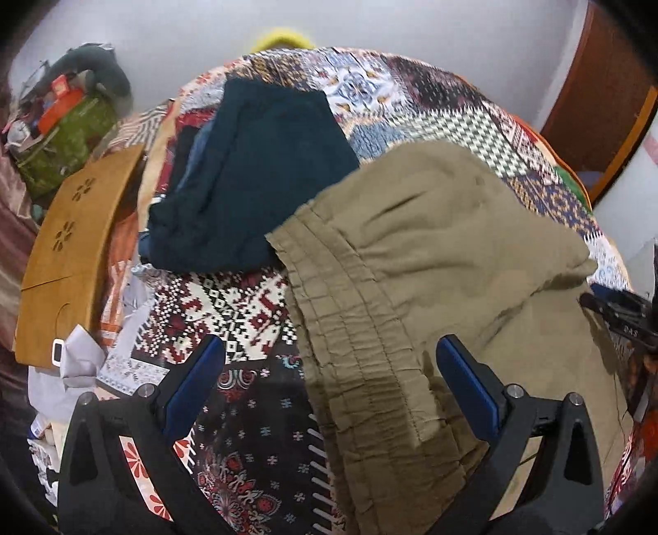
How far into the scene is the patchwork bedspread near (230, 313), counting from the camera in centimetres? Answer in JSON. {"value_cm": 23.6}
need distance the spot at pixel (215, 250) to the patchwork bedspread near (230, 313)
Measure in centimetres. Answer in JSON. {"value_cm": 6.4}
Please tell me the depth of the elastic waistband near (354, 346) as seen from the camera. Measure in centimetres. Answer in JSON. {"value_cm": 12.5}
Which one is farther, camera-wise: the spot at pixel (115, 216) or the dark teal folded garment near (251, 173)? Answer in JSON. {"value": "spot at pixel (115, 216)"}
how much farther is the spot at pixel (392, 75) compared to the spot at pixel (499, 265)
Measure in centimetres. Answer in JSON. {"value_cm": 29.4}
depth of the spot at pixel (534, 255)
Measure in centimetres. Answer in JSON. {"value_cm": 15.3}
